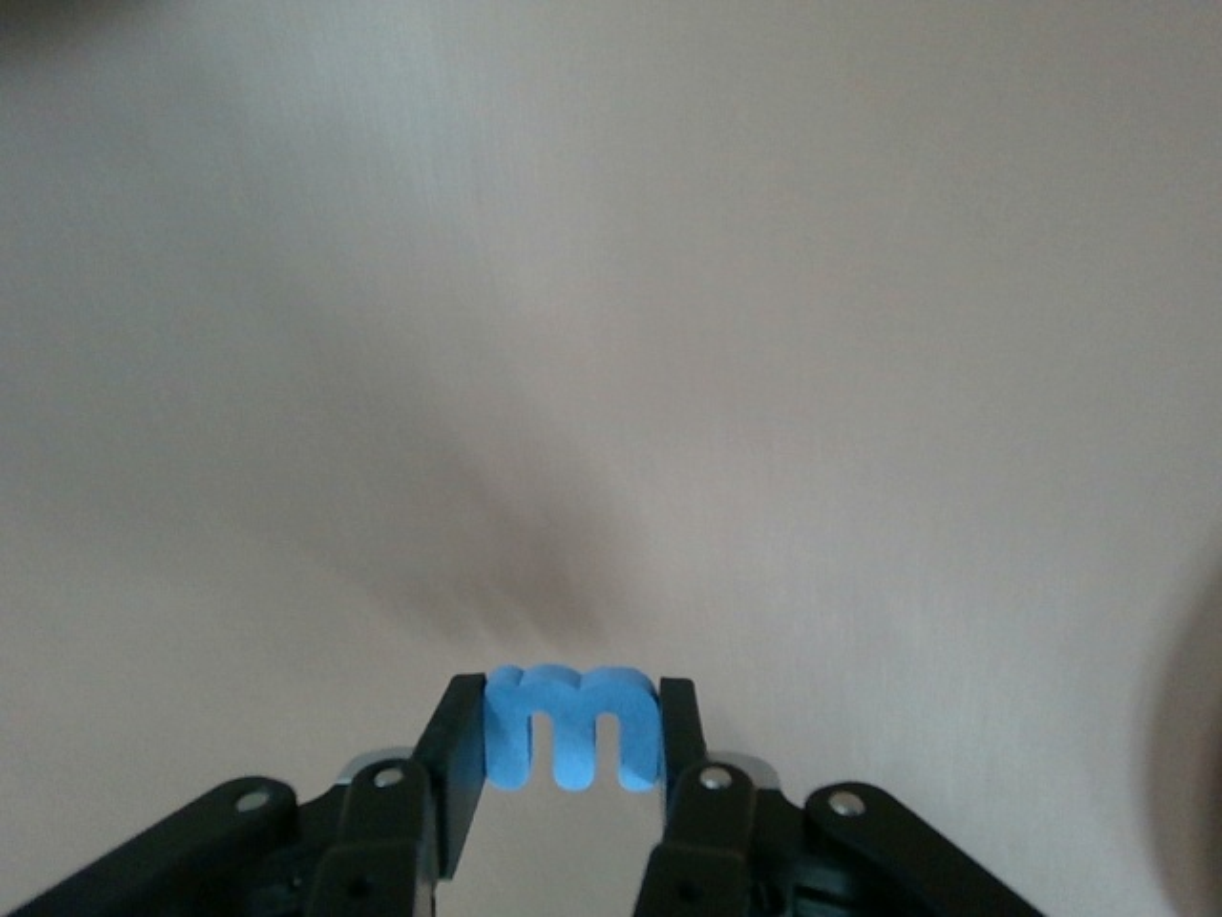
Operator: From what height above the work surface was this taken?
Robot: 19.1cm
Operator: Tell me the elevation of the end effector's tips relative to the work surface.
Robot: 3.3cm
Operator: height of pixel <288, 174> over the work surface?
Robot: 0.0cm
